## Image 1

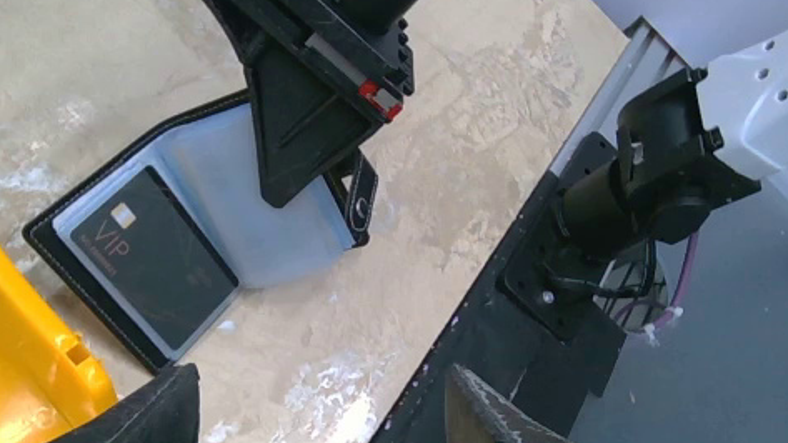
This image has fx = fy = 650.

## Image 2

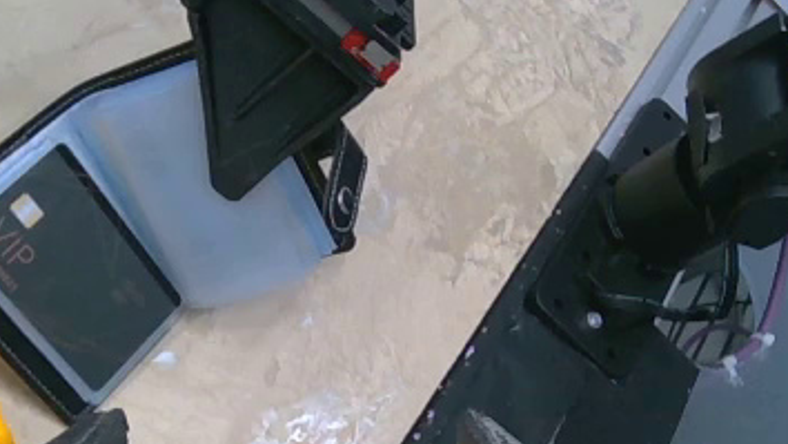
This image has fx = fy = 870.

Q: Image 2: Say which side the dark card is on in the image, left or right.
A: left
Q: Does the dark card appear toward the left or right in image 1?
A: left
